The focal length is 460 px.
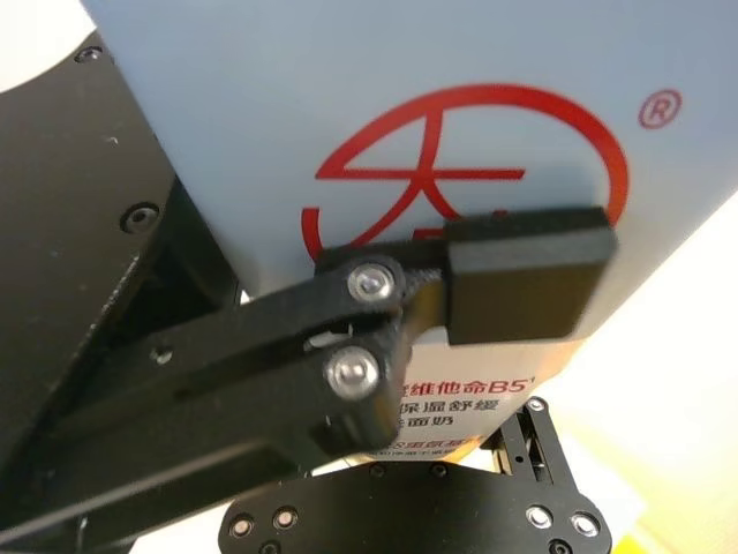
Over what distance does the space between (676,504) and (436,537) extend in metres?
0.327

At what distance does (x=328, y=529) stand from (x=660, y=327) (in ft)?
0.987

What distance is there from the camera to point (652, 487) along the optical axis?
0.341 m

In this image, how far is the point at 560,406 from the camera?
388mm

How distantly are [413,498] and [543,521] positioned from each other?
0.102ft

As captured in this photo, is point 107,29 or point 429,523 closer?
point 107,29

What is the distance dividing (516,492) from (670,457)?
0.292m

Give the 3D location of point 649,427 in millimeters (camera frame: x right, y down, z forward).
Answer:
(208, 112, 334)

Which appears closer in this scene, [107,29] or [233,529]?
[107,29]

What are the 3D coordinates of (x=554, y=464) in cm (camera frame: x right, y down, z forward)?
(5.3, 5.4, 13.0)

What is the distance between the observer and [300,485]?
0.117m

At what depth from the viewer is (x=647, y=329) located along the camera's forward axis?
323 mm

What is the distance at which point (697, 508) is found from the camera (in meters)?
0.320

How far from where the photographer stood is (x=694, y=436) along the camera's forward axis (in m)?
0.312

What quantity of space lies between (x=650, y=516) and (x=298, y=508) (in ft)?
1.165

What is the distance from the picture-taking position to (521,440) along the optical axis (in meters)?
0.137

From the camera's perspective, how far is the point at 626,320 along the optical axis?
33.2cm

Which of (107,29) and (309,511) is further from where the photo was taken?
(309,511)

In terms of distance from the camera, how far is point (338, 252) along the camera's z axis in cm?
7.1

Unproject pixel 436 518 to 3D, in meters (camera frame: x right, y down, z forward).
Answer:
(0.016, 0.058, 0.107)
